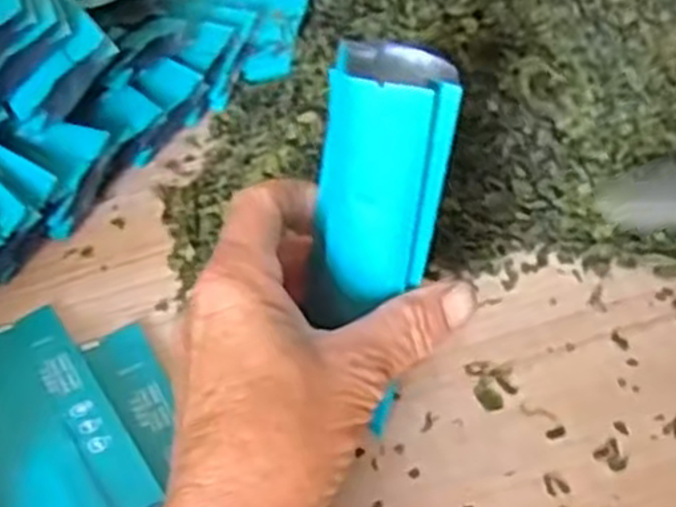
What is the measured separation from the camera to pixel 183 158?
48.6 centimetres

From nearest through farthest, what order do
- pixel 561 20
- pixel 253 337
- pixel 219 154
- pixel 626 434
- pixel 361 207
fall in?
pixel 253 337
pixel 361 207
pixel 626 434
pixel 561 20
pixel 219 154

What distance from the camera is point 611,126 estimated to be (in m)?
0.43

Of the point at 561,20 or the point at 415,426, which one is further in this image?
the point at 561,20

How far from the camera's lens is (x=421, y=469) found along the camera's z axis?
35.3cm

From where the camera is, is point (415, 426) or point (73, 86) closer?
point (415, 426)

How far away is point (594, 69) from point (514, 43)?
3.6 centimetres

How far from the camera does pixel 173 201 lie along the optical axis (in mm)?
460

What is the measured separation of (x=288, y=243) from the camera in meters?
0.35

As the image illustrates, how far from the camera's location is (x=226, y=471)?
26.5cm

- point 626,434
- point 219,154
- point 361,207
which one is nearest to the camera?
point 361,207

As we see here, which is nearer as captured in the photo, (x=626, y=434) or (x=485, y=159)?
(x=626, y=434)

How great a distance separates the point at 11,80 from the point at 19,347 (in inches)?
5.27

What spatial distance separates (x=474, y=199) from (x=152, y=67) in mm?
186

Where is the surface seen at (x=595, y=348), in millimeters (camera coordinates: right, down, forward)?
(103, 38, 389)

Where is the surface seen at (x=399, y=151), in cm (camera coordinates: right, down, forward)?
(1.9, -3.1, 30.2)

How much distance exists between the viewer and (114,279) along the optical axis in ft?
1.40

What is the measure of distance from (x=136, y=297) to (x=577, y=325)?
18.7cm

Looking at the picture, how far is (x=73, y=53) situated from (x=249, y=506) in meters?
0.26

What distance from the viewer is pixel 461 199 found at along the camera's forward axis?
428mm

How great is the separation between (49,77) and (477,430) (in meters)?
0.25

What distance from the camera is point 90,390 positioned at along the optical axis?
0.37 meters

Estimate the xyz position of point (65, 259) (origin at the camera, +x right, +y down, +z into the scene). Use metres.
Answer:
(-0.126, 0.003, 0.439)
